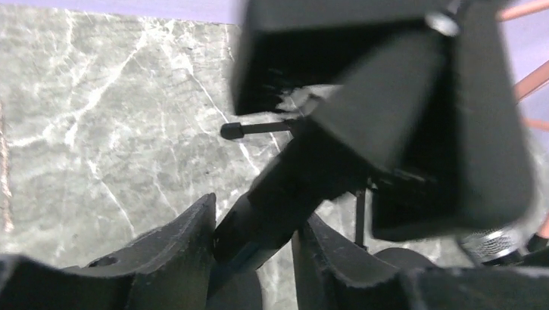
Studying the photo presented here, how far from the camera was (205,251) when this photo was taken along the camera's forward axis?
0.370ft

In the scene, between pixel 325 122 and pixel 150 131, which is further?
pixel 150 131

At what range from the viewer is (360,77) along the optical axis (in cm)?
6.6

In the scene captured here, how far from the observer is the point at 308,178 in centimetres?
7.5

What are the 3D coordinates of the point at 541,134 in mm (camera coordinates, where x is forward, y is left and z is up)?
(675, -546, 42)

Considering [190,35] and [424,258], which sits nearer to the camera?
[424,258]

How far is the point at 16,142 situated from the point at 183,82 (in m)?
0.154

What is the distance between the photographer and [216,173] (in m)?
0.289

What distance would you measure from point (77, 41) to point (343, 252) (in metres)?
0.329

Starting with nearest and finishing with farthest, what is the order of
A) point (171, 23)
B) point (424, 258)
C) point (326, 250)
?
point (326, 250), point (424, 258), point (171, 23)

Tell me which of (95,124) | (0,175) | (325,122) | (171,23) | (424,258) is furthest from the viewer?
(171,23)

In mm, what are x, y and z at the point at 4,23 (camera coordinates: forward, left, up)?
(283, 238, 116)

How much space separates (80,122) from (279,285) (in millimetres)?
207

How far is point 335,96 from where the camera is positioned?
6.5 centimetres

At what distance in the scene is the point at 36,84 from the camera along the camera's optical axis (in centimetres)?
26.3

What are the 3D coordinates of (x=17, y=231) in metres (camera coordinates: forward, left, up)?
(0.201, 0.163, -0.049)

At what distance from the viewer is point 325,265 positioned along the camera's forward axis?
0.246 feet

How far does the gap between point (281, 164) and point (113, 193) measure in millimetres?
202

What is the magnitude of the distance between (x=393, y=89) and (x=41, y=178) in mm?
247

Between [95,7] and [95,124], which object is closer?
[95,124]

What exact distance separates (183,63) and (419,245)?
31.6cm

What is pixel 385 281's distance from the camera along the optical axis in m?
0.041

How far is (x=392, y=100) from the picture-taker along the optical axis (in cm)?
6.6
